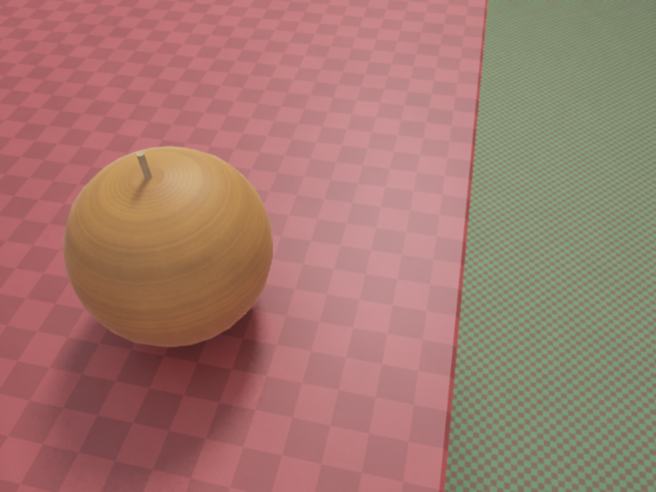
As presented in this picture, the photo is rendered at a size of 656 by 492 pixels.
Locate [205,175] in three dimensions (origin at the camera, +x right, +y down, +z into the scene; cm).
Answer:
(-4.2, -2.4, 19.5)

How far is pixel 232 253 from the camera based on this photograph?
19.0 cm

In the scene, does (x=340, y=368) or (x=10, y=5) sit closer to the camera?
(x=340, y=368)

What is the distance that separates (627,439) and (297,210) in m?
1.00

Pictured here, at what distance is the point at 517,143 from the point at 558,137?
0.402ft

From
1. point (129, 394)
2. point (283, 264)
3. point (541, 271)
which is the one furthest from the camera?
point (541, 271)

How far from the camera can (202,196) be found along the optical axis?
18.8 centimetres

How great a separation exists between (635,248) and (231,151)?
4.155ft

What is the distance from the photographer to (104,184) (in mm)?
191

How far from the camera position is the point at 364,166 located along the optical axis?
0.969 feet

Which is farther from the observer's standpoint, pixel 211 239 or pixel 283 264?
pixel 283 264

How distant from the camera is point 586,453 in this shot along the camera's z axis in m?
1.01

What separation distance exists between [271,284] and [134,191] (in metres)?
0.08

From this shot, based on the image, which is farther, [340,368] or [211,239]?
[340,368]

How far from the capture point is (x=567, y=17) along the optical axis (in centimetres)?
202.5

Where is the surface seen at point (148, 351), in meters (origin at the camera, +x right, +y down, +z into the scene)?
(-0.071, 0.042, 0.226)

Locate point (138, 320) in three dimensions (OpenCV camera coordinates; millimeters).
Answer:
(-62, 24, 187)

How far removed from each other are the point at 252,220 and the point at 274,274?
55 mm

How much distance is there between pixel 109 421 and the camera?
20.7 cm

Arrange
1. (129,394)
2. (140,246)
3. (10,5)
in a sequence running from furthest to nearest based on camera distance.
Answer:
1. (10,5)
2. (129,394)
3. (140,246)

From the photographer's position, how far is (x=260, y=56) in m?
0.37

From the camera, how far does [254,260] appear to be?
19.9 centimetres

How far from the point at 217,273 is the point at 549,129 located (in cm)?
160.8
